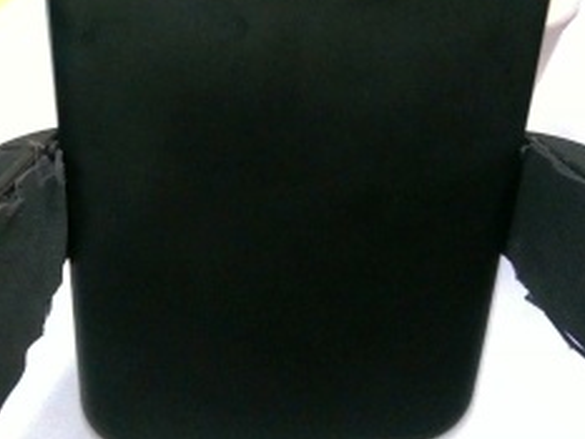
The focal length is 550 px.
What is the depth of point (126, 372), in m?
0.093
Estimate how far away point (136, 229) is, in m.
0.085
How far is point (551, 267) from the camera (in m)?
0.080
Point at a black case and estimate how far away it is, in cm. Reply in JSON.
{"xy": [295, 51], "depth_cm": 7.6}
